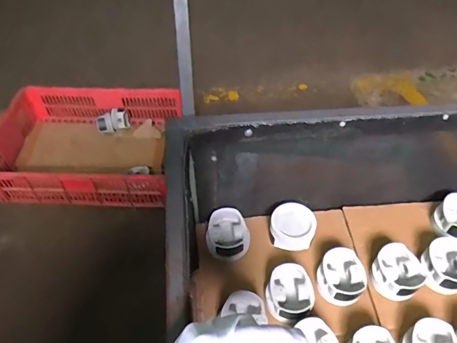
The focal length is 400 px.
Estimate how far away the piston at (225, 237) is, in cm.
69.9
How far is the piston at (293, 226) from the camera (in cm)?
69.5
